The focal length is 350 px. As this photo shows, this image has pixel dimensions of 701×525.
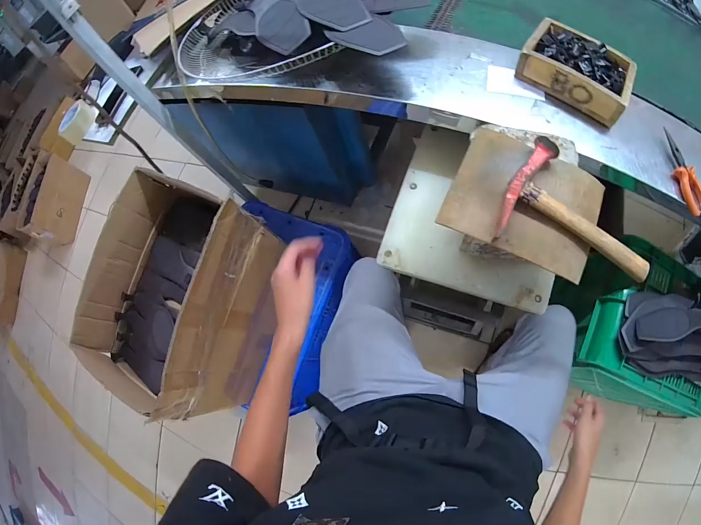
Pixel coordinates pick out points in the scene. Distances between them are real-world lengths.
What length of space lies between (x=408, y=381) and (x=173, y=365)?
40.5cm

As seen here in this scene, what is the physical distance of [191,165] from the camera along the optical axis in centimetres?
155.6

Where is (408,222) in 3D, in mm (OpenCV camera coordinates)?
(92, -64, 554)

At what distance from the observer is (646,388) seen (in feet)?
1.584

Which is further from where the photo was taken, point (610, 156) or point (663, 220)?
point (663, 220)

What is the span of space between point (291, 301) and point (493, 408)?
32.7cm

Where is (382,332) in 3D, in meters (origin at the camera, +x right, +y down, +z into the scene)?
(0.052, 0.116, 0.573)

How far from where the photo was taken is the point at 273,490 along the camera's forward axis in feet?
1.212

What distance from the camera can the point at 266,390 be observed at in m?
0.419

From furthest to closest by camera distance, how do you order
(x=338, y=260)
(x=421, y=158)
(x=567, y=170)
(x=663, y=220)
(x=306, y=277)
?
(x=663, y=220) → (x=338, y=260) → (x=421, y=158) → (x=306, y=277) → (x=567, y=170)

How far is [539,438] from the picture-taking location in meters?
0.427

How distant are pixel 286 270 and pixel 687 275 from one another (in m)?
0.830

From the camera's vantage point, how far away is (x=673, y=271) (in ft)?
1.698

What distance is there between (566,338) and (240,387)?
2.516ft

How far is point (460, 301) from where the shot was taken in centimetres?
93.2

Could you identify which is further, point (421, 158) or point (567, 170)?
point (421, 158)

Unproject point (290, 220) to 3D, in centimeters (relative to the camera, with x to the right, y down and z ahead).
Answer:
(-18.4, -12.6, 104.0)

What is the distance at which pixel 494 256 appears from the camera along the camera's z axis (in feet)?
1.633

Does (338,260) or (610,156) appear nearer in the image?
(610,156)

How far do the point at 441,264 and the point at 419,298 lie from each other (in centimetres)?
54.4

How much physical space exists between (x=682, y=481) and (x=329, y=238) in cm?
175.1

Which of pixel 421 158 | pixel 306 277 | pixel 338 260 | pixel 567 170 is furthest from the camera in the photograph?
pixel 338 260

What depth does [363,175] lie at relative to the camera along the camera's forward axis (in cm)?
109.1
